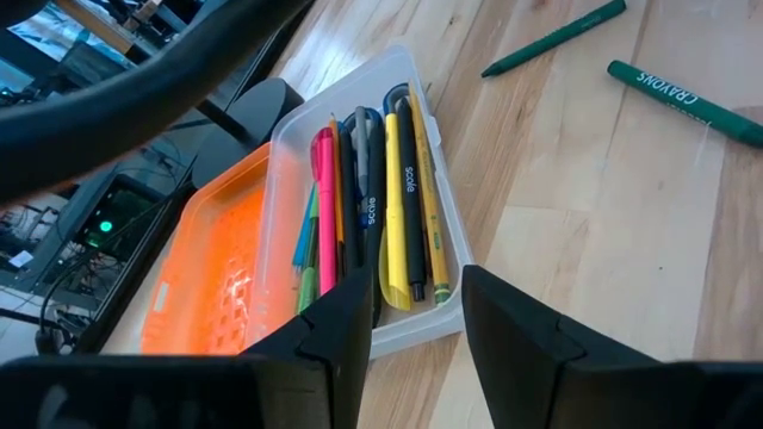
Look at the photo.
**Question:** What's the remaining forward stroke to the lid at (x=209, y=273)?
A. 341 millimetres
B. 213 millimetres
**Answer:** B. 213 millimetres

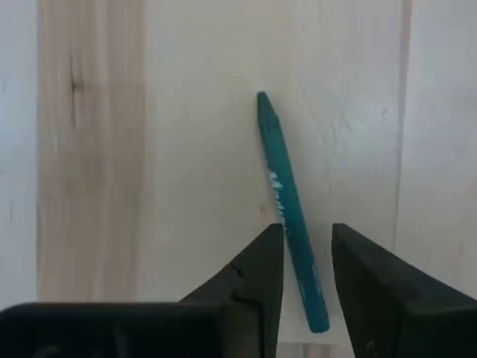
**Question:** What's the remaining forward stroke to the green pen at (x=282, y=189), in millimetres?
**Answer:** 10 millimetres

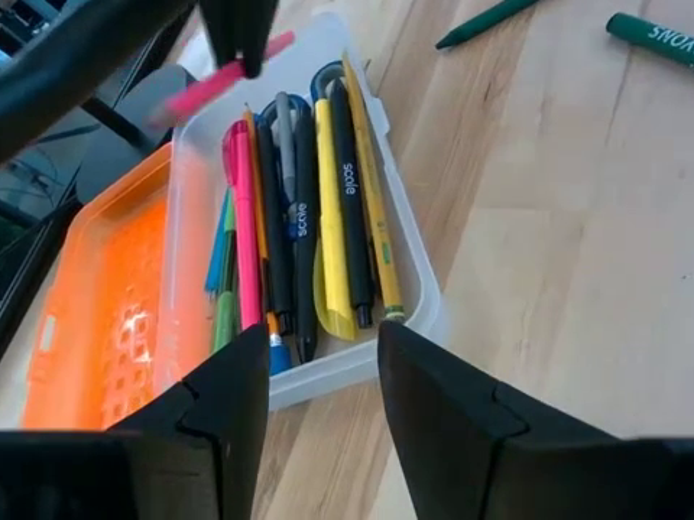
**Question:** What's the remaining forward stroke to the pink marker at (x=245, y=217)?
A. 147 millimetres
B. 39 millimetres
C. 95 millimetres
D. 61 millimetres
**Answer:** A. 147 millimetres

